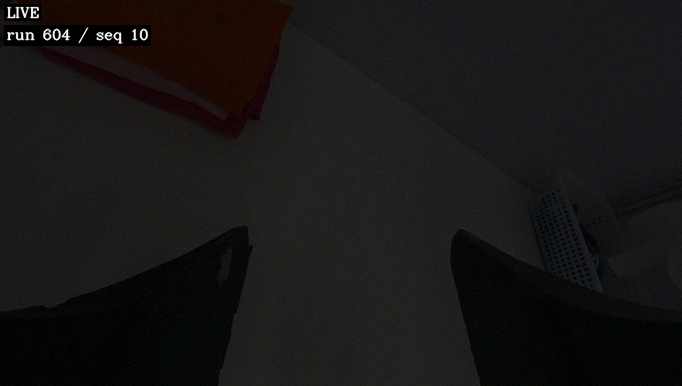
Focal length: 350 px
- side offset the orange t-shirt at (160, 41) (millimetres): left: 190
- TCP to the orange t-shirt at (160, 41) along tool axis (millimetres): 262
